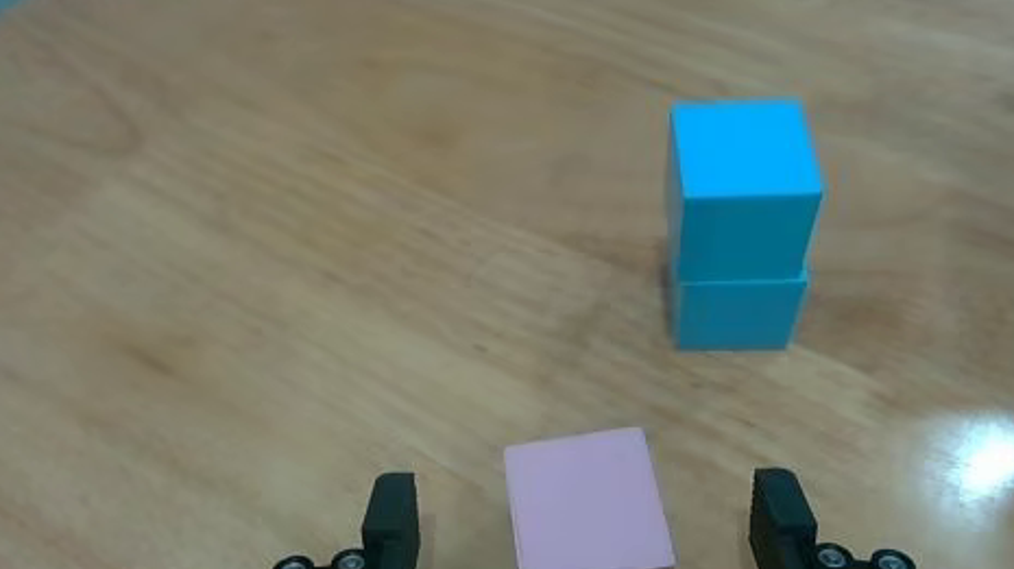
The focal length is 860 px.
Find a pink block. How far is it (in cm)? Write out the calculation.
Position in the image: (585, 526)
Edges: (514, 540), (663, 515)
Size in pixels = √((663 − 514)² + (540 − 515)²) = 151 px
True size ≈ 2.9 cm
Distance from the camera = focal length × true size / size in pixels = 860 × 2.9 / 151 = 16.5 cm
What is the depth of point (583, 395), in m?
0.22
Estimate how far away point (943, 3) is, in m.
0.31
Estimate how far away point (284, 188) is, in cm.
26.9
